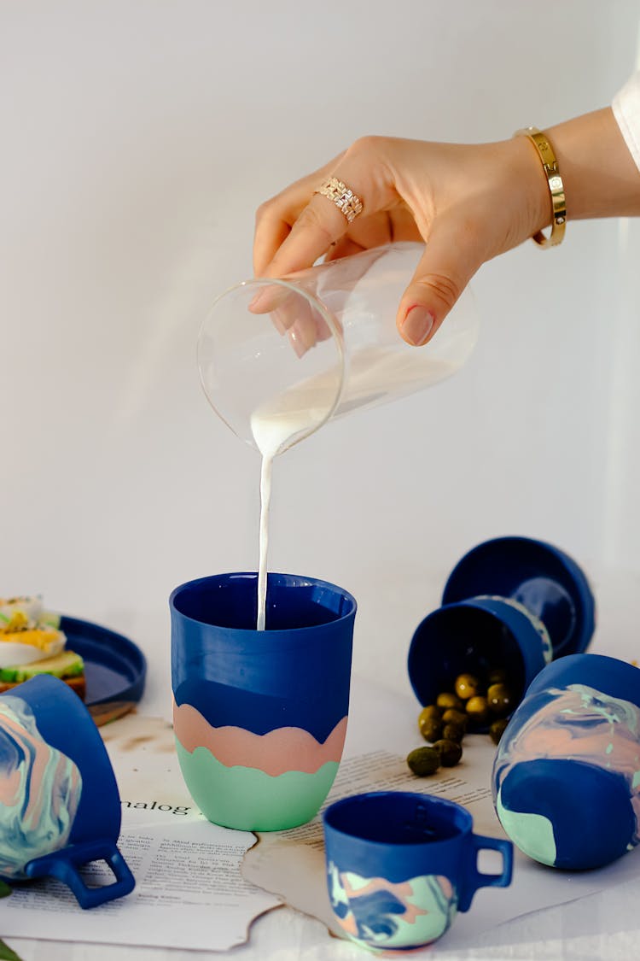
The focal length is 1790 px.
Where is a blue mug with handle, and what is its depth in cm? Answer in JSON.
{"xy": [403, 866], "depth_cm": 69.8}
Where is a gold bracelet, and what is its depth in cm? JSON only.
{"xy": [553, 187], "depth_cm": 94.9}
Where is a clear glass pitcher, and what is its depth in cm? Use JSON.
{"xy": [322, 345], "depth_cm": 84.3}
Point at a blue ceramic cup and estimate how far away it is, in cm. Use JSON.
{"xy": [260, 696], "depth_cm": 79.2}
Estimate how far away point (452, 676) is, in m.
0.98
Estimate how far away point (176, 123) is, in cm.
130.7
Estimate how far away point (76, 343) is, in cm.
131.7
